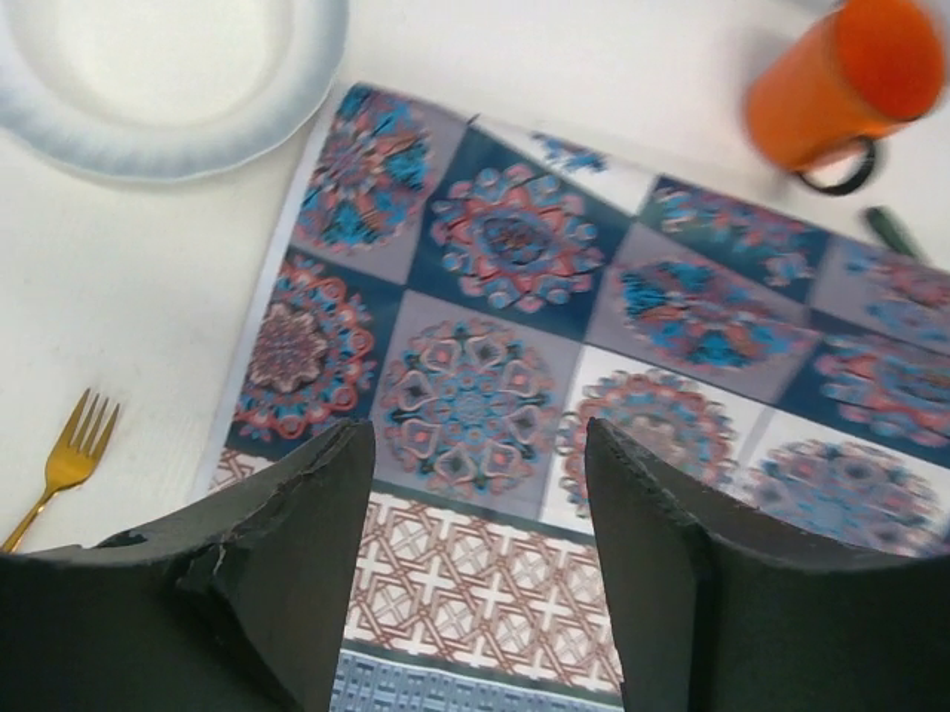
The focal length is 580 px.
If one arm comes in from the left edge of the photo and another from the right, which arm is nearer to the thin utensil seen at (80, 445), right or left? left
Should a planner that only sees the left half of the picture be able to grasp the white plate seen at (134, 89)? yes
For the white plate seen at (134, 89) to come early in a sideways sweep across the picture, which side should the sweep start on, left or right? left
